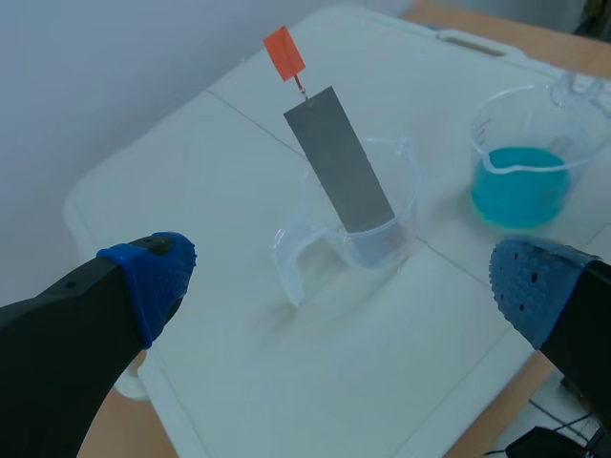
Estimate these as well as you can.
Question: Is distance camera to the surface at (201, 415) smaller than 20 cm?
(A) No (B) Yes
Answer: (A)

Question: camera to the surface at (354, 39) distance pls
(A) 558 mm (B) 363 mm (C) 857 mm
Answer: (A)

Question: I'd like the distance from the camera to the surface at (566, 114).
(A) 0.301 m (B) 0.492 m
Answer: (A)

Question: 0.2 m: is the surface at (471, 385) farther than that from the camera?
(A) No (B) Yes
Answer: (B)

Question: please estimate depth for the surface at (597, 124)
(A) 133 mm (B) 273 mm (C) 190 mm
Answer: (B)

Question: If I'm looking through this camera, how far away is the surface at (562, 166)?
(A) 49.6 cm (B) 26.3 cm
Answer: (B)

